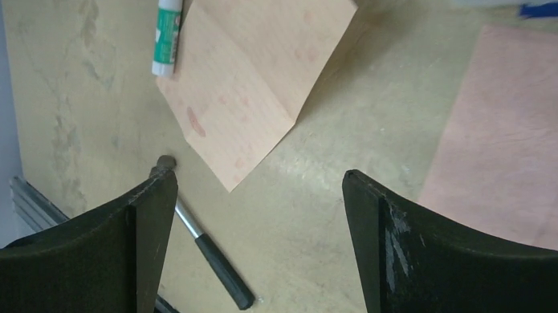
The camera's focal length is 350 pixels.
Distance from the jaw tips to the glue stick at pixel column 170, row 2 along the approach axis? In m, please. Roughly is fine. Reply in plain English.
The approach depth from the fingertips to the glue stick at pixel column 170, row 2 is about 0.21 m.
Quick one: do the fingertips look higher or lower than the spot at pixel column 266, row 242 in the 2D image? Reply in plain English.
The fingertips are higher in the 2D image.
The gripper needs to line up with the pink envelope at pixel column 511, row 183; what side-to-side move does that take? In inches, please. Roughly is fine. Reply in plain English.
The arm's lateral step to align the jaws with the pink envelope at pixel column 511, row 183 is 5 in to the right.
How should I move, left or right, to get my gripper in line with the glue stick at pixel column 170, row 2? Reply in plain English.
In the photo, the glue stick at pixel column 170, row 2 is found to the left of the gripper.
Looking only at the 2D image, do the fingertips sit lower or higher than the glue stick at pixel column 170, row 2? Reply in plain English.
The fingertips are lower in the 2D image.
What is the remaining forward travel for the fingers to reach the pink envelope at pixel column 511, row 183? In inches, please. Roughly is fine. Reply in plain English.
The approach depth from the fingertips to the pink envelope at pixel column 511, row 183 is about 1 in.
